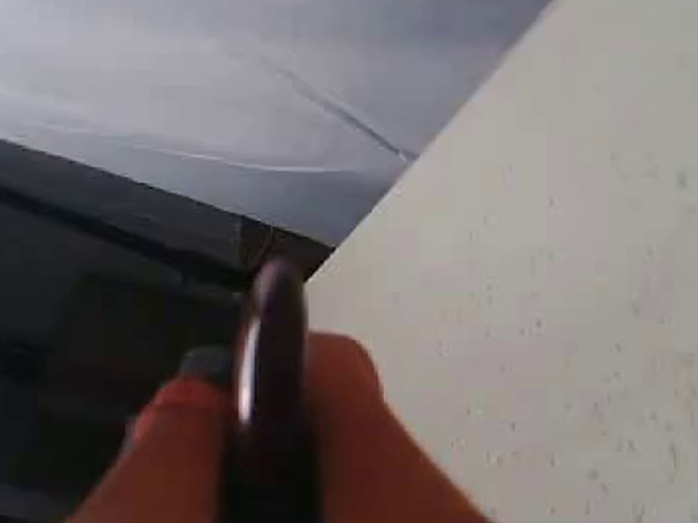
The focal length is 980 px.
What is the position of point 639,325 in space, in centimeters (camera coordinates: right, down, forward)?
(8.9, 1.9, 31.8)

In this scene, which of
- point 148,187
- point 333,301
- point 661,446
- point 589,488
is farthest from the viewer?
point 148,187

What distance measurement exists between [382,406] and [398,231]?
1.597ft

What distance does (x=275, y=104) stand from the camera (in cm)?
77.3

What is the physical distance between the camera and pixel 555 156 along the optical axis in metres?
0.407

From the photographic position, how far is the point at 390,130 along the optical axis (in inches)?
30.46

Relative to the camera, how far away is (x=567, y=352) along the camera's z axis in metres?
0.356

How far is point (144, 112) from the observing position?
0.807m

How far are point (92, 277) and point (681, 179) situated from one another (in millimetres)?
1643

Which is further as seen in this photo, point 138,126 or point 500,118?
point 138,126

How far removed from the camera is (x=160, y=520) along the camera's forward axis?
8.1 cm

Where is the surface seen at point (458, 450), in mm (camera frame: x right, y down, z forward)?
(44, 76, 419)

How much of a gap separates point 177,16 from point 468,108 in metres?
0.272

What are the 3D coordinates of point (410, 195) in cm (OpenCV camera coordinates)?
(3.6, -3.9, 58.5)

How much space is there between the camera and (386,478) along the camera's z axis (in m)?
0.088

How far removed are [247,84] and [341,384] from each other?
0.673 meters

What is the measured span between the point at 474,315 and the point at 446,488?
1.181ft

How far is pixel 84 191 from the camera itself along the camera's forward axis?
0.972 meters

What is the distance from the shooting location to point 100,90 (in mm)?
791

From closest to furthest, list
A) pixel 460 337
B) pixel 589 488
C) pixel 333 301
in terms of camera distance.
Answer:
pixel 589 488, pixel 460 337, pixel 333 301

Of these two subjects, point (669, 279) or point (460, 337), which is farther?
point (460, 337)

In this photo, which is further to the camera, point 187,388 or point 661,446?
point 661,446

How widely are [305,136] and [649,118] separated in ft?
1.580
